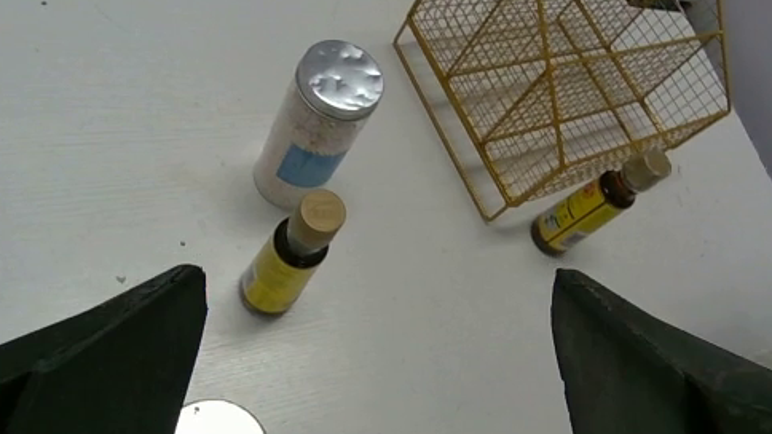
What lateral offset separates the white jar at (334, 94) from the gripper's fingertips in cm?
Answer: left by 3.7 centimeters
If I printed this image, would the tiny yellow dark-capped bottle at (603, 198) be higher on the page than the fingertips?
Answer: yes
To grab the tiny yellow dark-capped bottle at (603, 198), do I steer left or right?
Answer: right
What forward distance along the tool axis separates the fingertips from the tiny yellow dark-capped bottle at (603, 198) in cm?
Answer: approx. 25.9 centimeters
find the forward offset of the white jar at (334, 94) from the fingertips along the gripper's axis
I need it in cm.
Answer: approx. 22.9 centimeters
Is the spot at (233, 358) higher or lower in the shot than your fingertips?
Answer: lower
